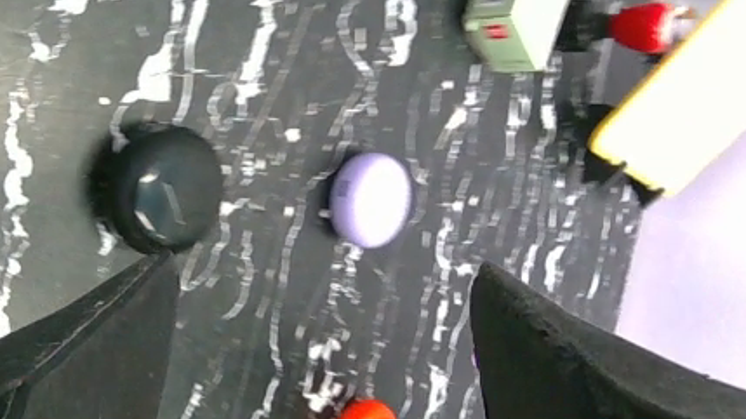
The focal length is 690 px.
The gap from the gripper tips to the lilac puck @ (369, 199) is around 19.1 centimetres.
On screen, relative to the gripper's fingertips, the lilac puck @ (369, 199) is higher.
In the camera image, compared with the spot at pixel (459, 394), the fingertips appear higher.
